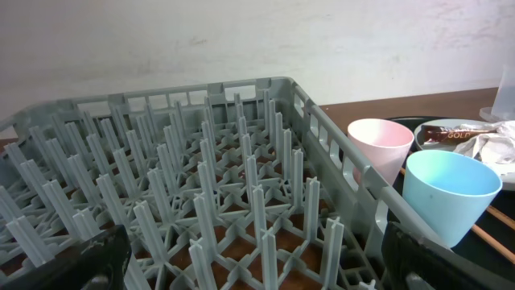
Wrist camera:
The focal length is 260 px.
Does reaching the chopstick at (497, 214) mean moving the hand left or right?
right
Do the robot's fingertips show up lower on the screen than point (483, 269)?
no
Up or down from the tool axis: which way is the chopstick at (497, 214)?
down
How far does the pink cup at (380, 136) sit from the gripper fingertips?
around 312 mm
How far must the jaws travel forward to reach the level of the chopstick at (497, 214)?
around 169 mm
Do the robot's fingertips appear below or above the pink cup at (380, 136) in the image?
below
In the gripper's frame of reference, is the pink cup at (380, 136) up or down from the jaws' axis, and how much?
73 mm down
